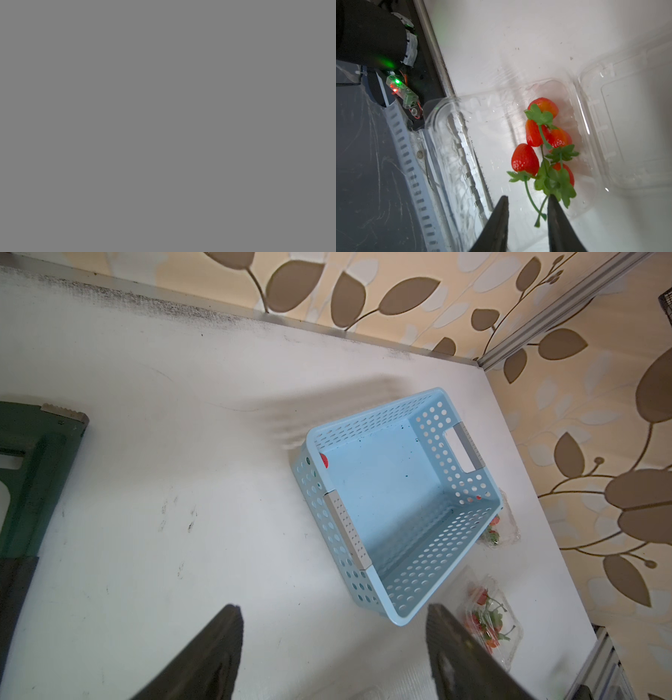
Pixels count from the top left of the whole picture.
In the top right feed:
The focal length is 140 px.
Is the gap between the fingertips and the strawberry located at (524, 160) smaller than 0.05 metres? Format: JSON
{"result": true}
